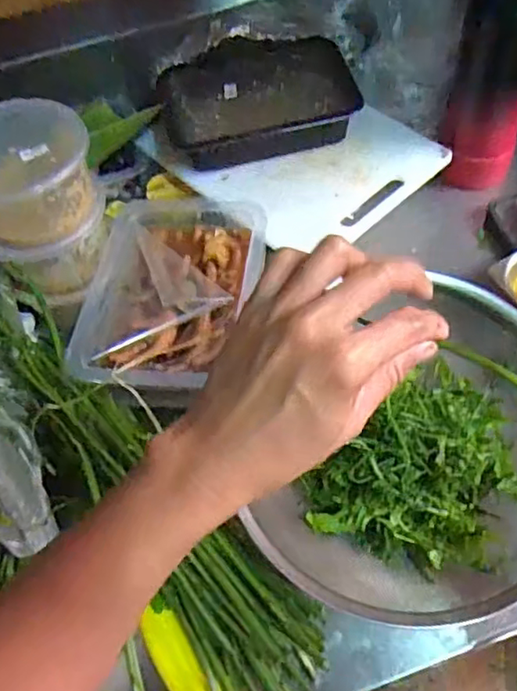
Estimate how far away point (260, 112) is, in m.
0.628
